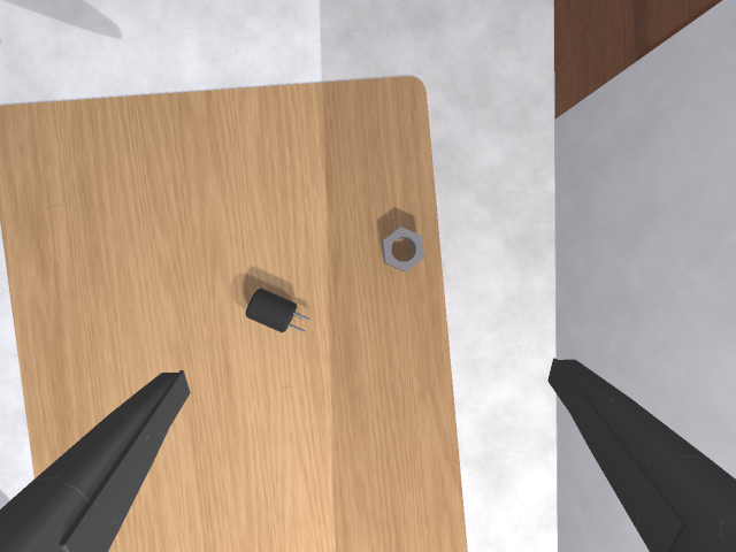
Prompt: what depth is the plug @ 273,311 at
Response: 33.4 centimetres

Prompt: Depth order question: does the nut @ 414,244 come after the spot at 637,268 going away from the camera? True or false?
Response: false

Prompt: Could you estimate how far the spot at 444,119 is from the camera?
Response: 36.7 centimetres

Prompt: Is the spot at 392,528 in excess of 27 centimetres from the lens? True or false?
Response: true

Prompt: Depth to the spot at 366,252, please.
Response: 36.5 centimetres

Prompt: From this vantage point, how far off is the spot at 366,508?
Response: 37.3 centimetres

Prompt: Distance, the nut @ 414,244 to the plug @ 273,311?
Response: 15.1 centimetres

Prompt: How far back from the lens is the spot at 474,466?
Response: 38.0 centimetres

